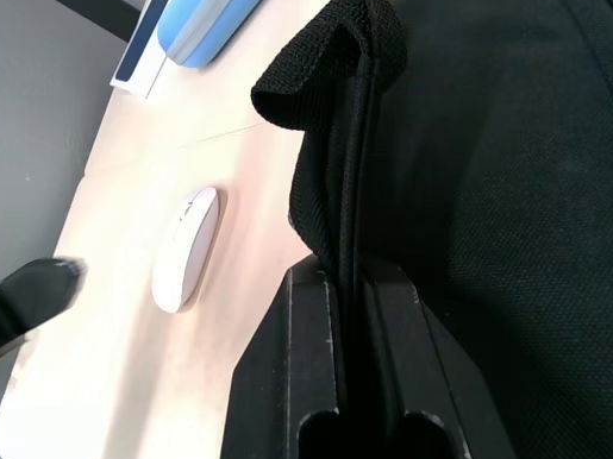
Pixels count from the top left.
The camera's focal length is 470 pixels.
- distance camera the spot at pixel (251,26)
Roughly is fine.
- 45 cm
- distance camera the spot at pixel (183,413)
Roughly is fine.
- 30 cm
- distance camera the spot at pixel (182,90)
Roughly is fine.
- 52 cm
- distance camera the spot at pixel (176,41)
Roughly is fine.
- 46 cm
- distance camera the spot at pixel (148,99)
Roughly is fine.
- 60 cm
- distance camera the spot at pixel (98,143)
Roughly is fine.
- 70 cm
